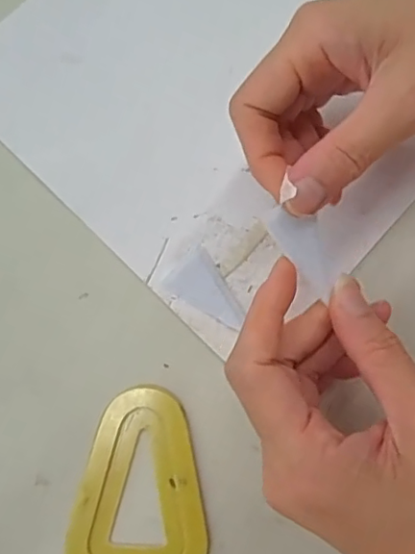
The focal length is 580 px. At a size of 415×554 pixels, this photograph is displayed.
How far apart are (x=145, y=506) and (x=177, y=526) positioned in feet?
0.055

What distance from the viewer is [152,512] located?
27.4cm

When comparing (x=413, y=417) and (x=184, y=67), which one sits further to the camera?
(x=184, y=67)

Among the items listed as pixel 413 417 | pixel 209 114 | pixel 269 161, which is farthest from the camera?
pixel 209 114

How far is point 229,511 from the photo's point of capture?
0.890 feet

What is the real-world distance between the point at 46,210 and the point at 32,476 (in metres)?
0.128

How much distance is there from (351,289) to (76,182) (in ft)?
0.515

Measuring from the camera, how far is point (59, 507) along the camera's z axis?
11.18 inches

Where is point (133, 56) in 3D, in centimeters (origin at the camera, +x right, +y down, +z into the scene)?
(-4.0, -12.2, 31.5)

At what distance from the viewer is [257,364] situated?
0.206m

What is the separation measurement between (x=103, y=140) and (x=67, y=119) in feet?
0.077

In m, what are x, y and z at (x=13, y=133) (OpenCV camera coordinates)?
(-0.102, -0.078, 0.316)

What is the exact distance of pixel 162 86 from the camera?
31.1 cm

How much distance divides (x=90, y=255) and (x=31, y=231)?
0.035 meters

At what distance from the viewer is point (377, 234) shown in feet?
0.922

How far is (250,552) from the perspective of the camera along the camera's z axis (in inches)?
10.54

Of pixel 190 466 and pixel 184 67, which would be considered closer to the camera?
pixel 190 466

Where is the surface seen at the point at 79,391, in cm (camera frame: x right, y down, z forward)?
(-6.0, 5.3, 29.2)

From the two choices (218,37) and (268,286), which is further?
(218,37)

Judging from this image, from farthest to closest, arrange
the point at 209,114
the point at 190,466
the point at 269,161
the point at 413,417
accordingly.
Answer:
1. the point at 209,114
2. the point at 190,466
3. the point at 269,161
4. the point at 413,417

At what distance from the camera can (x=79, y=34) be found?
320mm

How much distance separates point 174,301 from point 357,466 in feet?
0.412

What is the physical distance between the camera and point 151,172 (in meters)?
0.304
